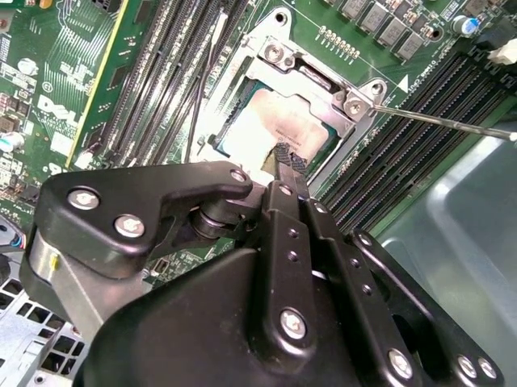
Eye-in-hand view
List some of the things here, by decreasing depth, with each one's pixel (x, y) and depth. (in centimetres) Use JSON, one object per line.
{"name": "perforated metal panel", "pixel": [38, 347], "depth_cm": 21.8}
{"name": "black memory slot", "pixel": [411, 172], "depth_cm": 17.6}
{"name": "black memory slot", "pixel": [150, 131], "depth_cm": 16.6}
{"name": "black memory slot", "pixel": [391, 133], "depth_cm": 16.3}
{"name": "black memory slot", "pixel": [418, 132], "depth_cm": 16.2}
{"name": "white plastic connector", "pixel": [84, 160], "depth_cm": 15.9}
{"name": "green motherboard", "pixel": [85, 84], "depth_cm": 15.8}
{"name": "metal lever rod", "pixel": [222, 18], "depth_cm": 14.0}
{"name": "black memory slot", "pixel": [164, 20], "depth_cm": 13.9}
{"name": "black memory slot", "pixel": [187, 14], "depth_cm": 13.9}
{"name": "blue capacitor", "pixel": [465, 26], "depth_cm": 13.2}
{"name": "green RAM module", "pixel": [131, 26], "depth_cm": 12.4}
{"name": "metal lever rod", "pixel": [473, 129], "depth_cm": 10.1}

